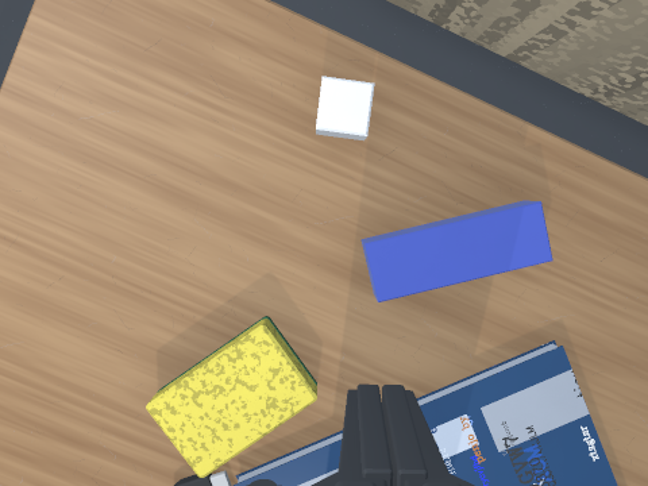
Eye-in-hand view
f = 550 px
1. How far from the camera would you say the spot at pixel (529, 227) is, in metres? Just the number.
0.327
2. How far from the camera would you say the sponge at pixel (234, 397) is, in metres? Just the number.
0.339
3. How far from the camera would you say the block at pixel (456, 250) is, in metres? Just the number.
0.328
